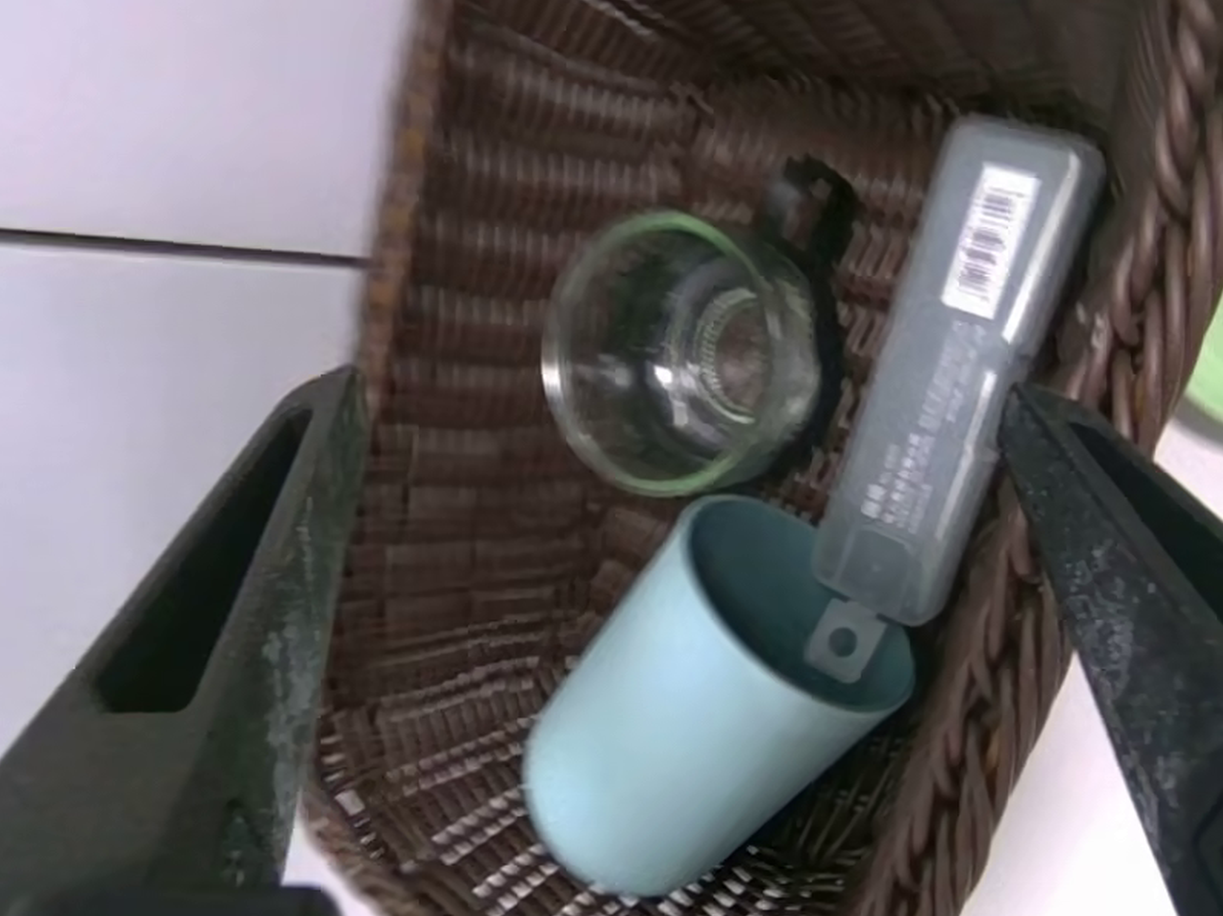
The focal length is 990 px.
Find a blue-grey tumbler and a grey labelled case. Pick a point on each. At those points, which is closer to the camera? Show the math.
Blue-grey tumbler: pixel (646, 741), depth ≈ 23.8 cm
Grey labelled case: pixel (953, 358), depth ≈ 20.7 cm
Compare the depths: 20.7 < 23.8
Closer: grey labelled case
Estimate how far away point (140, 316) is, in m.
0.240
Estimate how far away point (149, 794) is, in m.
0.067
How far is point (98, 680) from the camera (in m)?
0.076
